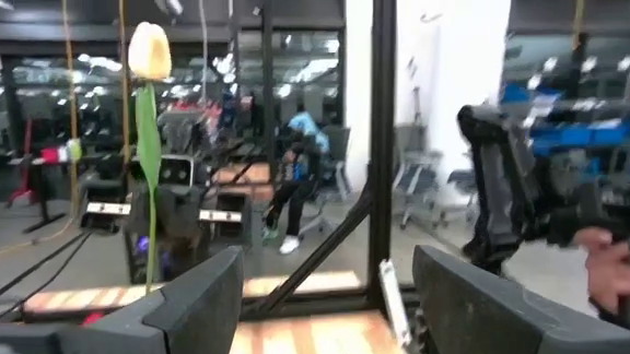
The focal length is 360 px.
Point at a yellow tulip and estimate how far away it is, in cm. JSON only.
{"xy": [148, 50], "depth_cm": 29.0}
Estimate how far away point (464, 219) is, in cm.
401.3
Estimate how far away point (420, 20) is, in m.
4.205
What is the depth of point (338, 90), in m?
4.590
